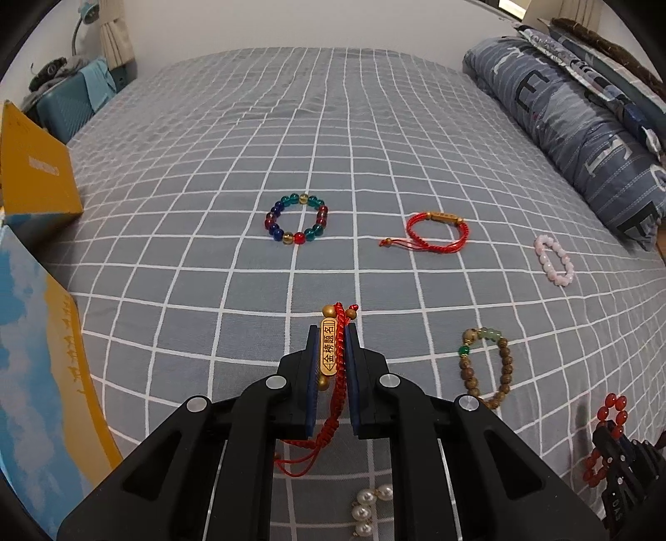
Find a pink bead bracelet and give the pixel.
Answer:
[556, 260]

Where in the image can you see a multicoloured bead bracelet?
[296,223]

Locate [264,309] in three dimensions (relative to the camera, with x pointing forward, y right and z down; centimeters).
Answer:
(17.6, -4.7, 2.6)

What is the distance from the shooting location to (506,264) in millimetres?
218

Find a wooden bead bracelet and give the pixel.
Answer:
(487, 362)

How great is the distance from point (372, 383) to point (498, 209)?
30.8 centimetres

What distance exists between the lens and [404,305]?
185 millimetres

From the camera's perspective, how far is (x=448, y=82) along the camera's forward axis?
612mm

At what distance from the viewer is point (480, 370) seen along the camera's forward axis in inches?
6.15

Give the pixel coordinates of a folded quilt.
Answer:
(583, 137)

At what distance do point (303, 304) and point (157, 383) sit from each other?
0.123 m

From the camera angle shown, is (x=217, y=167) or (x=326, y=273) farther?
(x=217, y=167)

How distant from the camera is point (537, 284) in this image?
0.207m

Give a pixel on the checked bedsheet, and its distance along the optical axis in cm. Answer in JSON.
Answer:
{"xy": [208, 250], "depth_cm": 20.5}

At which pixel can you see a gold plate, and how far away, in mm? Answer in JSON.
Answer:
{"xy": [329, 354], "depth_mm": 107}

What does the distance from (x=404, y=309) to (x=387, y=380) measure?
11.6 centimetres

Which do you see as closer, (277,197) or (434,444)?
(434,444)

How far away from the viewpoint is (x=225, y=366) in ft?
0.491

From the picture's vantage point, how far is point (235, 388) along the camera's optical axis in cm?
14.2

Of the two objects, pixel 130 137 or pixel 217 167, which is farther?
pixel 130 137

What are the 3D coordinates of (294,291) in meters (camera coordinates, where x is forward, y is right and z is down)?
(0.187, -0.027, 0.013)

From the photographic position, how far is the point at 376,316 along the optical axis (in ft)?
0.586

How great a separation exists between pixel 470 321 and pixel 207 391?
0.198 m
